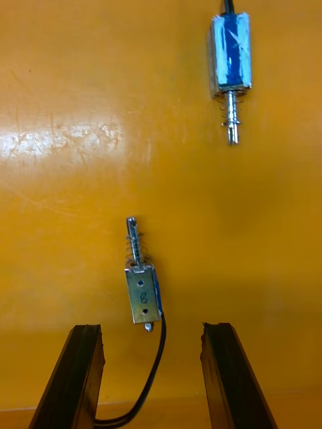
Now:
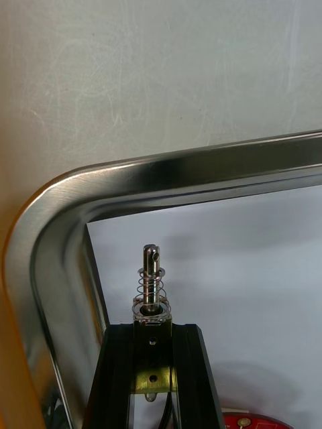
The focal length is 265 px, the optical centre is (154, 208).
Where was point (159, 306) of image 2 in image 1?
moved
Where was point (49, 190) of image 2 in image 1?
out of view
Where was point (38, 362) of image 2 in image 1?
out of view
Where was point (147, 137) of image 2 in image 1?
out of view
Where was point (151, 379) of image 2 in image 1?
moved
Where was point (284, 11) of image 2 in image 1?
out of view
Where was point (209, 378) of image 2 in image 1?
on the gripper
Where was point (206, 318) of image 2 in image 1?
out of view
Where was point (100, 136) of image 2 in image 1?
out of view
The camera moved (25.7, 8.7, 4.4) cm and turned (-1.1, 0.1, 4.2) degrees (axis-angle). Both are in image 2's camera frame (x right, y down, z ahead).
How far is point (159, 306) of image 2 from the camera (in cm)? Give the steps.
Same point in image 1: it moved, so can't triangulate
Estimated depth ≈ 9.6 cm
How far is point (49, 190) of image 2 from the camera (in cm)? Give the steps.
Same point in image 1: out of view, so can't triangulate
Estimated depth ≈ 8.5 cm
